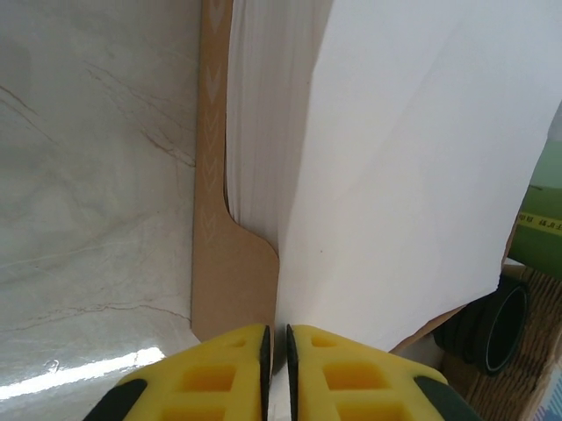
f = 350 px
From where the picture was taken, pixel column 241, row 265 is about 105 mm away.
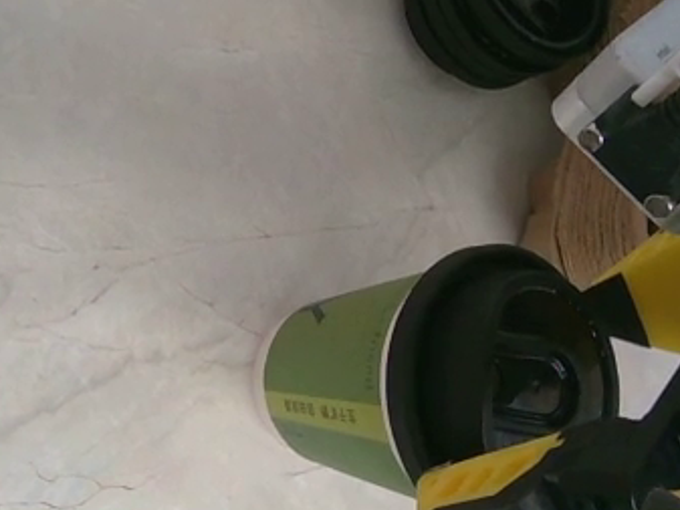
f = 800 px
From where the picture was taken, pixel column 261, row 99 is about 338 mm away.
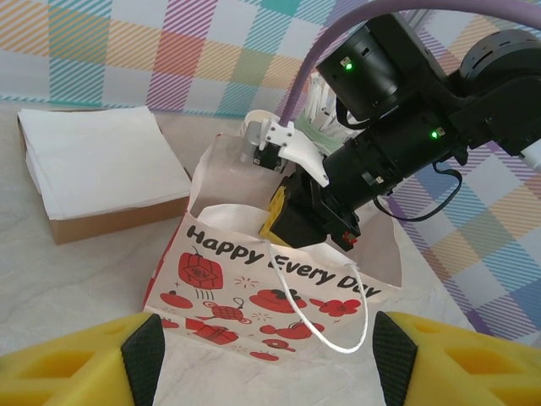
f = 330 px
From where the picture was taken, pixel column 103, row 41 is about 576 mm away.
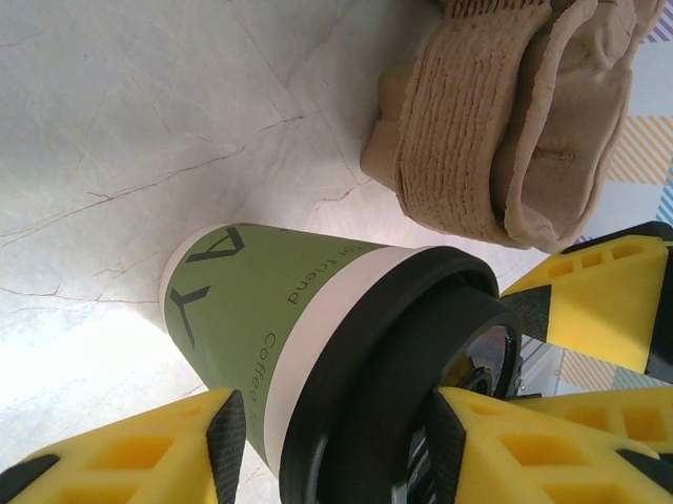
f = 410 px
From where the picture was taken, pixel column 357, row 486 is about 89 mm away.
